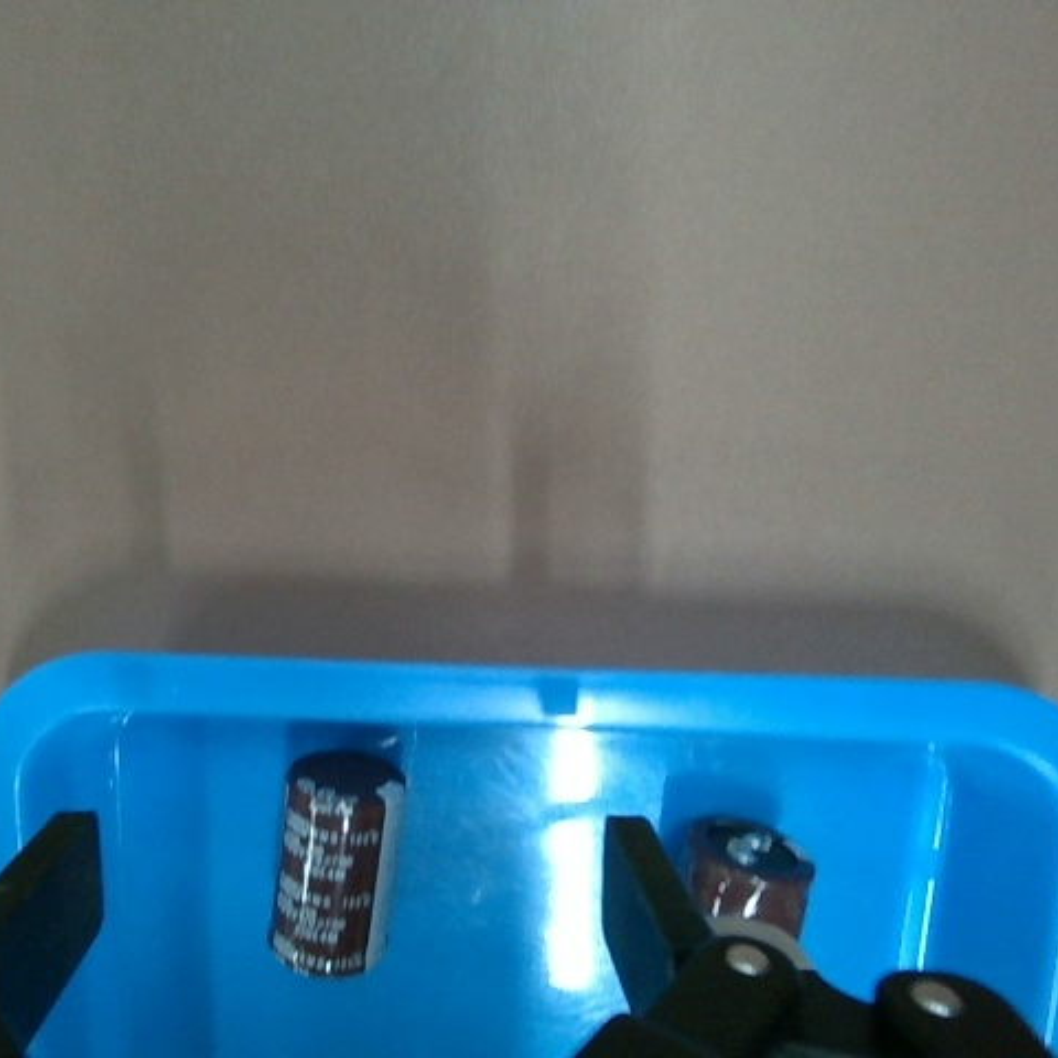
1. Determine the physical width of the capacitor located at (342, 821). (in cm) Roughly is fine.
3 centimeters.
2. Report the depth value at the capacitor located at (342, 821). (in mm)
193 millimeters.
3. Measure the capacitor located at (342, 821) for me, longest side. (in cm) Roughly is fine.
5 centimeters.
